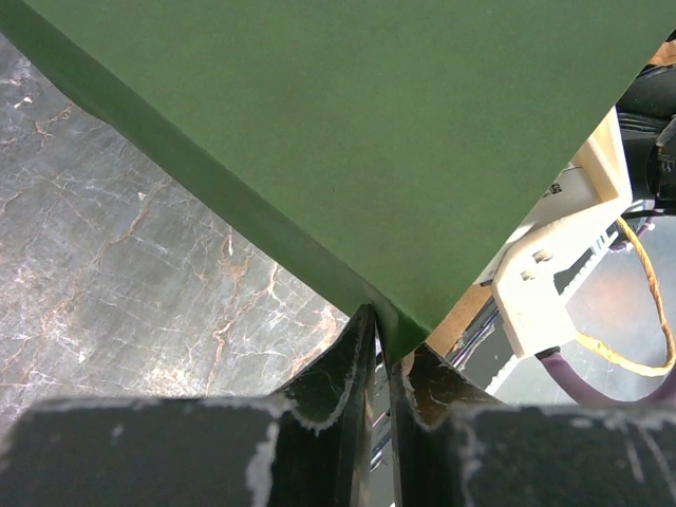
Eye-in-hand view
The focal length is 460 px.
Q1. What's the range from the camera to the spot at pixel <288, 97>?
A1. about 3.7 inches

Q2. What's the range from the camera to the spot at pixel <285, 168>?
A2. about 3.6 inches

Q3. What's the range from the camera to the spot at pixel <444, 112>?
A3. about 3.6 inches

Q4. What's the range from the camera to the spot at pixel <499, 377>?
A4. about 17.6 inches

Q5. What's the range from the camera to the spot at pixel <563, 276>?
A5. about 18.6 inches

